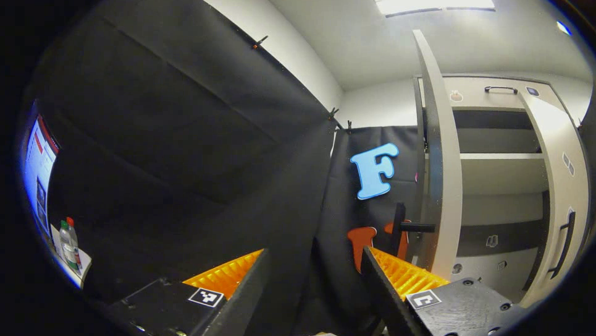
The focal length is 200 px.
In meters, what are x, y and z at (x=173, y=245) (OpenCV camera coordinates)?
(-0.380, 0.260, 0.467)

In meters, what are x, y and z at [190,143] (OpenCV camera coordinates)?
(-0.317, -0.076, 0.521)

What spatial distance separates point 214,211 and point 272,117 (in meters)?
0.453

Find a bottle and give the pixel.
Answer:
(66, 241)

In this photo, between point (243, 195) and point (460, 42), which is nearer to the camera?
point (243, 195)

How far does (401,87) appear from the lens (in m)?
1.657

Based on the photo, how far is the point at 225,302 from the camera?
0.071 metres

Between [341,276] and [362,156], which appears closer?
[341,276]

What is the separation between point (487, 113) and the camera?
0.306m

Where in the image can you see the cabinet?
(500, 172)

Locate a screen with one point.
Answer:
[41,166]

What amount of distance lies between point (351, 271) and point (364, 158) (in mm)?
639

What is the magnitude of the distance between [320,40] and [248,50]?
4.226 feet

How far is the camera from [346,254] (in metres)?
0.796

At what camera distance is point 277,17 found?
1.142m

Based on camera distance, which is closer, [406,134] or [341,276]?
[341,276]

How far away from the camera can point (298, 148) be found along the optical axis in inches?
35.49

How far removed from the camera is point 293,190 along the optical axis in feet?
2.802

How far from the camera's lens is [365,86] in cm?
196.7

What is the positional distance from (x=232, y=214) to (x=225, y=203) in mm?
50
